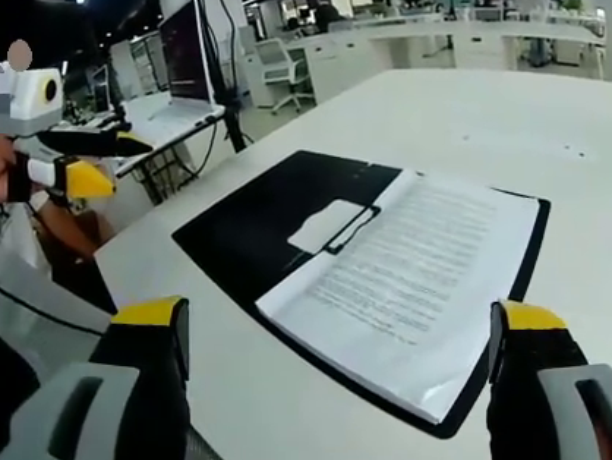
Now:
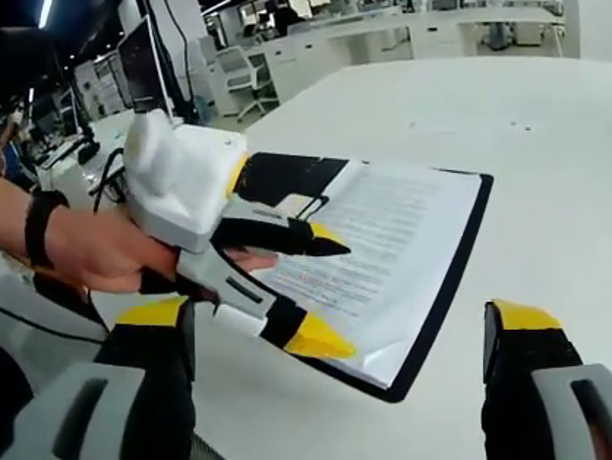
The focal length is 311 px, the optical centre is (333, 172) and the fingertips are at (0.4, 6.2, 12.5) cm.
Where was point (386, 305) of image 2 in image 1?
[446, 335]
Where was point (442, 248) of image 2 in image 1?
[502, 275]
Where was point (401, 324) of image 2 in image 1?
[460, 357]
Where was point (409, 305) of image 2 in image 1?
[468, 336]
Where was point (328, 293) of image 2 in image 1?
[382, 317]
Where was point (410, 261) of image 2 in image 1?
[471, 287]
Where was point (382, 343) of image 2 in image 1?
[441, 378]
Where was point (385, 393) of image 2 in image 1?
[436, 428]
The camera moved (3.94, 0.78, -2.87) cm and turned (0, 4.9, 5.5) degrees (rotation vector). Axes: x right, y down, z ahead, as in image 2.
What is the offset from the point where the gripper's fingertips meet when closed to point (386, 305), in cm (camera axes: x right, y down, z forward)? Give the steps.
Same point in image 1: (446, 335)
Lens distortion: too large to triangulate
Estimated depth ~ 26.1 cm
Right of the camera ~ 4.9 cm
Down from the camera ~ 12.1 cm
Offset = (right, down, depth) - fingertips = (4.9, 12.1, 26.1) - (0.4, 6.2, 12.5) = (4.5, 5.9, 13.6) cm
Between the fingers? no
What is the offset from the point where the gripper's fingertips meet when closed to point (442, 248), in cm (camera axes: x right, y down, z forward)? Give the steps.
Same point in image 1: (502, 275)
Lens distortion: too large to triangulate
Estimated depth ~ 30.8 cm
Right of the camera ~ 11.6 cm
Down from the camera ~ 8.0 cm
Offset = (right, down, depth) - fingertips = (11.6, 8.0, 30.8) - (0.4, 6.2, 12.5) = (11.2, 1.8, 18.3) cm
Between the fingers? no
